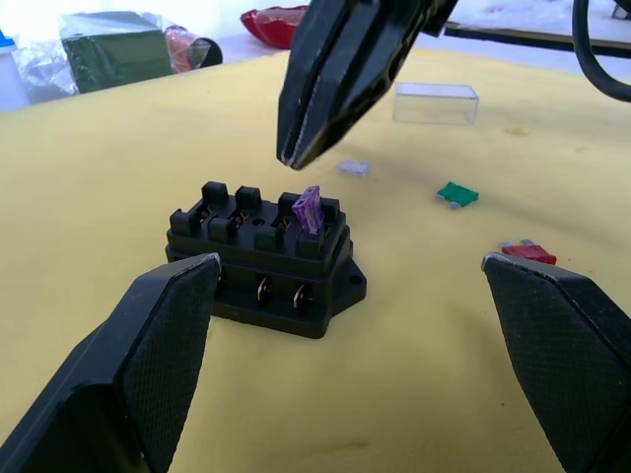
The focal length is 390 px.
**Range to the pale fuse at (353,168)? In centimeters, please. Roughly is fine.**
24

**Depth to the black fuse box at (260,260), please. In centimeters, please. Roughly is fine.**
14

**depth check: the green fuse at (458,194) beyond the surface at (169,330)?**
yep

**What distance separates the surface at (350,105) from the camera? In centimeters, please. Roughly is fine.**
12

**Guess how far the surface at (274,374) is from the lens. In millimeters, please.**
123

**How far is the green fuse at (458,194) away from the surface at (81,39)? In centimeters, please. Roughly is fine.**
46

